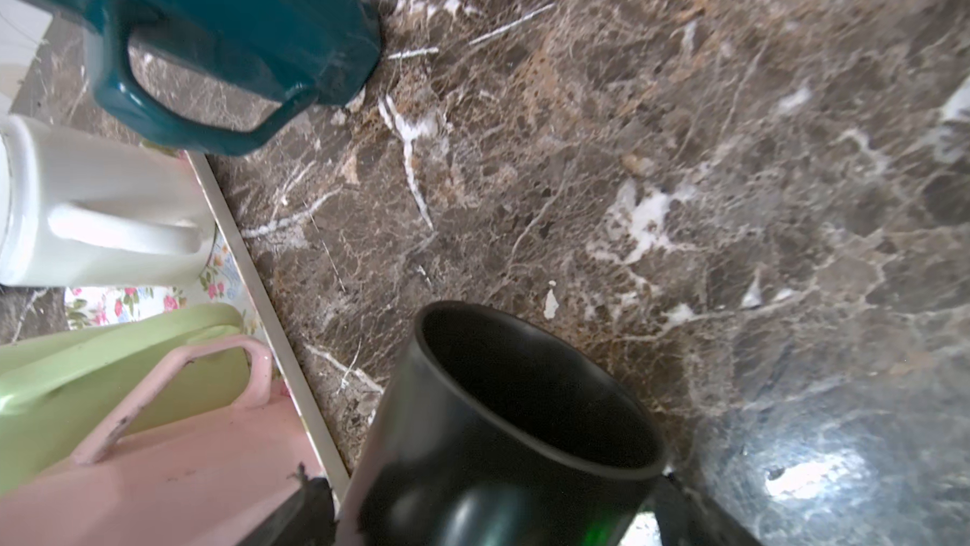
Say whether the arm needs to shift left or right to align with the white mug at <96, 209>. Reply in plain English. Left for the white mug at <96, 209>.
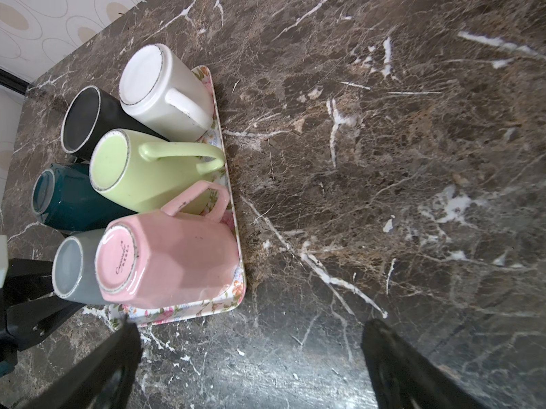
Say whether the arm needs to shift left or right to align with the pink mug at <168, 259>. Reply in plain English. Left for the pink mug at <168, 259>.
